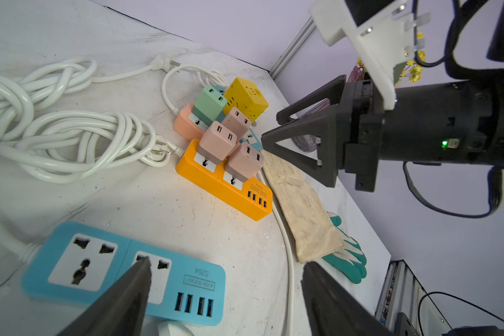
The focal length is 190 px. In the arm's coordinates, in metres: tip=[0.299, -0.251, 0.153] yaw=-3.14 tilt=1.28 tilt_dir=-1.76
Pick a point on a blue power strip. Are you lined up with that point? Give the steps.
Blue power strip: pixel (85, 256)
Going straight down, the gripper lands at: (162, 305)
Gap right in the image: about -0.069 m
Gap up in the image: about 0.025 m
Image right, in the arm's axes = (cos(yaw), sin(yaw)) = (cos(-3.14), sin(-3.14)) = (-1.000, -0.002)
Image up, in the arm's axes = (-sin(yaw), cos(yaw)) = (0.002, -1.000)
Move = gap right * image right + gap up * image up = -0.069 * (-1.000, -0.002) + 0.025 * (0.002, -1.000) = (0.069, -0.025) m
Goal = tip + move = (0.299, -0.251) + (0.069, -0.025) = (0.368, -0.276) m
Length of the move = sqrt(0.069^2 + (-0.025)^2) = 0.073 m
Lined up (within 0.02 m)? 0.073 >= 0.02, so no
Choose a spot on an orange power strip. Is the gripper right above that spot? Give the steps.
Orange power strip: pixel (249, 197)
Going straight down, the gripper lands at: (162, 305)
Gap right in the image: about 0.101 m
Gap up in the image: about 0.136 m
Image right, in the arm's axes = (cos(yaw), sin(yaw)) = (cos(-3.14), sin(-3.14)) = (-1.000, -0.002)
Image up, in the arm's axes = (-sin(yaw), cos(yaw)) = (0.002, -1.000)
Move = gap right * image right + gap up * image up = 0.101 * (-1.000, -0.002) + 0.136 * (0.002, -1.000) = (-0.101, -0.136) m
Goal = tip + move = (0.299, -0.251) + (-0.101, -0.136) = (0.198, -0.387) m
Length of the move = sqrt((-0.101)^2 + (-0.136)^2) = 0.169 m
Lined up (within 0.02 m)? 0.169 >= 0.02, so no
